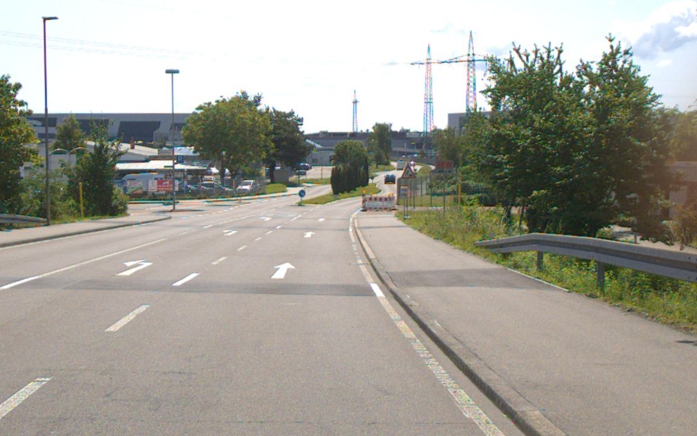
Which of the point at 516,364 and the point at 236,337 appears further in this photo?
the point at 236,337

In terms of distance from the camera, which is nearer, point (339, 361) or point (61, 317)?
point (339, 361)

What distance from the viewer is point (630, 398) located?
7.43 m

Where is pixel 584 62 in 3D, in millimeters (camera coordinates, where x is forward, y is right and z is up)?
(39465, 8796, 5566)

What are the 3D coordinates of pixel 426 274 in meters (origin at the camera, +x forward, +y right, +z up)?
(18.98, 1.41, -0.97)

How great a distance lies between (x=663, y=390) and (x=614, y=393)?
392mm

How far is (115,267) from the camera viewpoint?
69.0 feet

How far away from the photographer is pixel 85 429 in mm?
6617

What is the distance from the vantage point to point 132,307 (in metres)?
13.9

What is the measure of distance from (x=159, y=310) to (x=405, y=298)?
11.8 ft

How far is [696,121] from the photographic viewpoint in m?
14.4

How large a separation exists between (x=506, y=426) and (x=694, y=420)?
1.17 meters

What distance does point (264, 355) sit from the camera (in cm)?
999

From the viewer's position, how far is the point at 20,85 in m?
41.0

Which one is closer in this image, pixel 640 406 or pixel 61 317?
pixel 640 406

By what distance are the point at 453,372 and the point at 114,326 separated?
447cm

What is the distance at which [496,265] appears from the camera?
20766 mm

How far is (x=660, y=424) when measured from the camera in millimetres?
6716

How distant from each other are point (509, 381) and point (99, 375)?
337 centimetres

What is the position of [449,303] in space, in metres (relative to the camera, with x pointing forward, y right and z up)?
(14.11, 1.36, -1.09)

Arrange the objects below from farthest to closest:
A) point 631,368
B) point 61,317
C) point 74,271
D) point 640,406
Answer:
point 74,271 > point 61,317 > point 631,368 > point 640,406

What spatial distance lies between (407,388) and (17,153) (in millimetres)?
34449

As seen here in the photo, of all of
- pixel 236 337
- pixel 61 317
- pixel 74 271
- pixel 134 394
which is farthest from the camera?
pixel 74 271
